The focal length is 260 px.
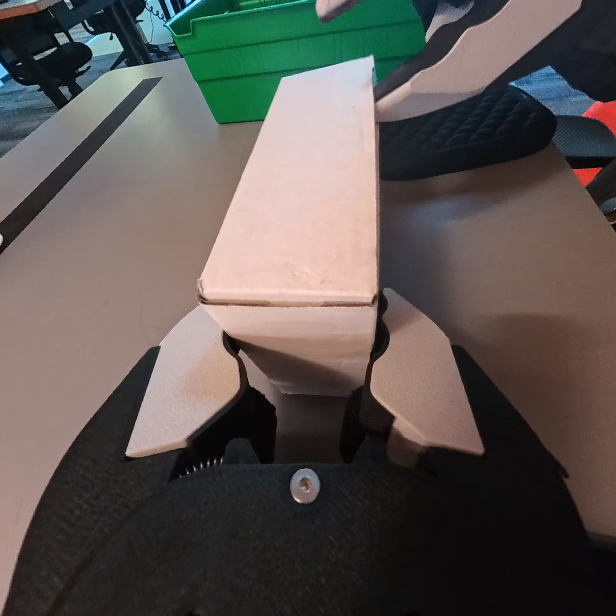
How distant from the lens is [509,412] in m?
0.067

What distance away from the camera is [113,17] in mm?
2120

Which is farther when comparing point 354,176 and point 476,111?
point 476,111

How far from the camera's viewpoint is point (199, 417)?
6.6cm

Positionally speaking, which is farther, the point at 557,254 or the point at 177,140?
the point at 177,140

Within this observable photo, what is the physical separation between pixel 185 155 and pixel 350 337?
373mm

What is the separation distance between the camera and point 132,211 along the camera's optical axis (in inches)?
11.34

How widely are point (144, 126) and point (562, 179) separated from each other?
536 millimetres

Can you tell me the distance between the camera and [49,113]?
2672mm

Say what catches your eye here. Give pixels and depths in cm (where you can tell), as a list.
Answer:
- grey table [100, 283]: 23.6 cm
- dark strip [83, 143]: 40.5 cm
- green bin [266, 66]: 29.8 cm
- black mesh chair seat [466, 133]
- long white mailer box [310, 206]: 8.4 cm

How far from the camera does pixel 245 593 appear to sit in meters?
0.038

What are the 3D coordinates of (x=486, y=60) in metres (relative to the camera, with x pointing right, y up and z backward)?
(0.070, 0.096, -0.101)

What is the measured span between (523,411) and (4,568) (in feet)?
0.932

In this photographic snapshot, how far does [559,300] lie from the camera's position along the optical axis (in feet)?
0.543

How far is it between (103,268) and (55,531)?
0.259 m

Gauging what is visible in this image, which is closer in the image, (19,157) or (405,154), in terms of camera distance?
(405,154)

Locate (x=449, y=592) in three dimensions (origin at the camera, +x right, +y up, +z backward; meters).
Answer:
(0.021, -0.042, -0.038)

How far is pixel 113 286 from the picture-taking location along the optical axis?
0.758ft
